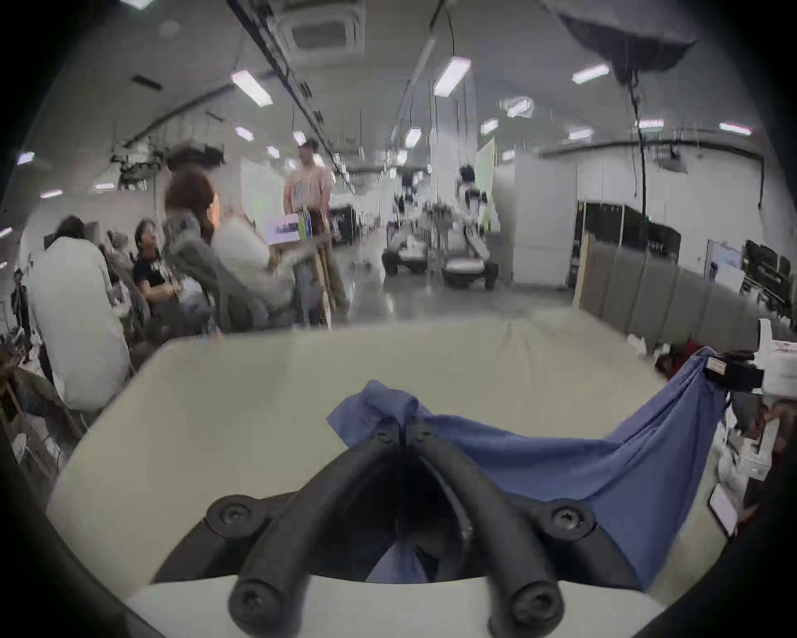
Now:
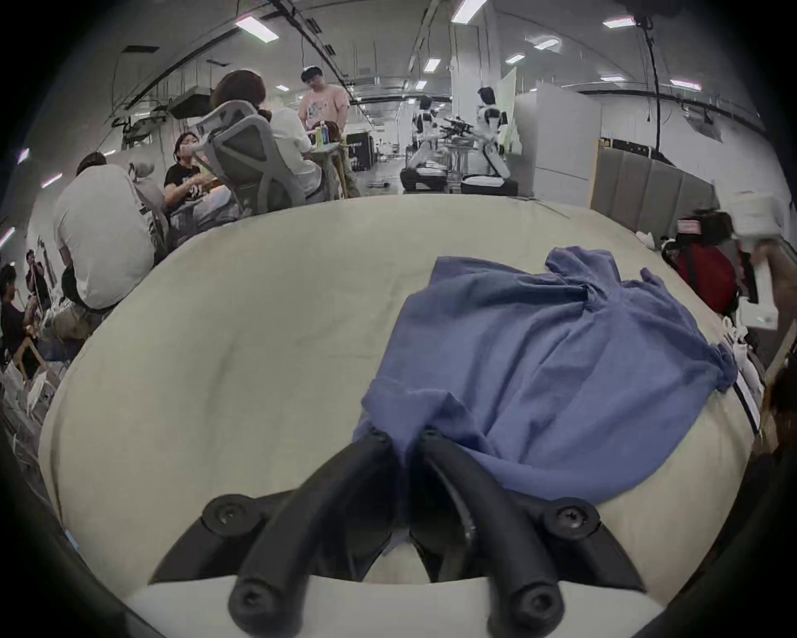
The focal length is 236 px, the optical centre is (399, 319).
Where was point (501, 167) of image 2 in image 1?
[481, 248]
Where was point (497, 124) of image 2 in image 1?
[477, 205]
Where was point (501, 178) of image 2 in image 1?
[481, 261]
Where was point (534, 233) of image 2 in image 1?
[528, 396]
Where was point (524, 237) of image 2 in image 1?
[518, 409]
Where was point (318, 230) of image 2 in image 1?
[300, 399]
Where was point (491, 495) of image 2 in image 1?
on the gripper
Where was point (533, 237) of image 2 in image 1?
[527, 405]
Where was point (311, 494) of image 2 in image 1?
on the gripper
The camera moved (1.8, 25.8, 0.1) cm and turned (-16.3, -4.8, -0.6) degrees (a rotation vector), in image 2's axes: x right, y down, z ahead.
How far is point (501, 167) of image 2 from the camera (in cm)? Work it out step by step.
Match in image 1: (481, 248)
Lens distortion: too large to triangulate
Estimated depth ≈ 240.4 cm
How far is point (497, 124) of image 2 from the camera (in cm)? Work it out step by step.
Match in image 1: (477, 205)
Lens distortion: too large to triangulate
Estimated depth ≈ 195.5 cm
